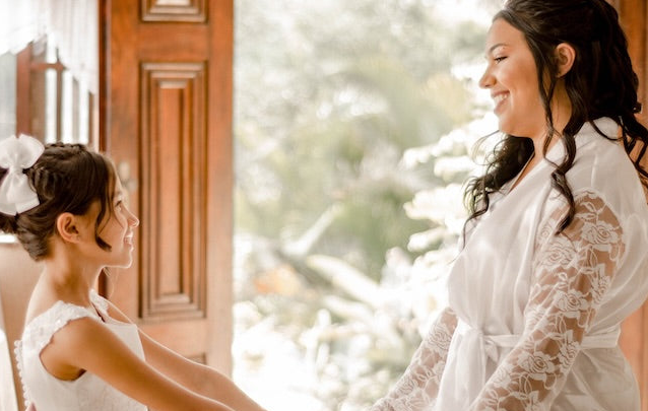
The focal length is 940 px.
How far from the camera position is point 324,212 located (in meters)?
7.49

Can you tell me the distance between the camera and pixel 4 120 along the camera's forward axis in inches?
152

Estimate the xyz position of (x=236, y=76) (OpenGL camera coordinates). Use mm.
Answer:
(-700, 1028, -7473)

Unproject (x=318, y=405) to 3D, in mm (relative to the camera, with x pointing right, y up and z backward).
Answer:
(-37, -1331, -6211)

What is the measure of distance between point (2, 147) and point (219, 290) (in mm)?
1919

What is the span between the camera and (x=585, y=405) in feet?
5.26

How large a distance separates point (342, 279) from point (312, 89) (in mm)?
1614

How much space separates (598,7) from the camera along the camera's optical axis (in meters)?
1.69

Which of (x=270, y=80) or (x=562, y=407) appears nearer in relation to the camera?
(x=562, y=407)

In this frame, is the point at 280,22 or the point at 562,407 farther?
the point at 280,22

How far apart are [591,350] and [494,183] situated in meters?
0.45

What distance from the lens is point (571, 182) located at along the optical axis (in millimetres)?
1566

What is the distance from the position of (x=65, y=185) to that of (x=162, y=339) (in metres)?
1.85

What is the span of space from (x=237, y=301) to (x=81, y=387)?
555cm

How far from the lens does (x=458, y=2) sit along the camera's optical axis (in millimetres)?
7513

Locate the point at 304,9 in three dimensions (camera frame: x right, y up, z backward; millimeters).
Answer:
(-162, 1606, -7691)

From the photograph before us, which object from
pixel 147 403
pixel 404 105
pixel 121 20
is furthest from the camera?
pixel 404 105

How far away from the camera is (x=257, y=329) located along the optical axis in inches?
274

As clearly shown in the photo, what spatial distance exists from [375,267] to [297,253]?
2.05 ft

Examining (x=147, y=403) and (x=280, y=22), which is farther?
(x=280, y=22)

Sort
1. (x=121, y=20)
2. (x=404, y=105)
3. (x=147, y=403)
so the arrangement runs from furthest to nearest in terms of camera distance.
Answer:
1. (x=404, y=105)
2. (x=121, y=20)
3. (x=147, y=403)

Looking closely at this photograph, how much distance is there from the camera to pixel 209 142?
3.47 meters

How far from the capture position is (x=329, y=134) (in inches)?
297
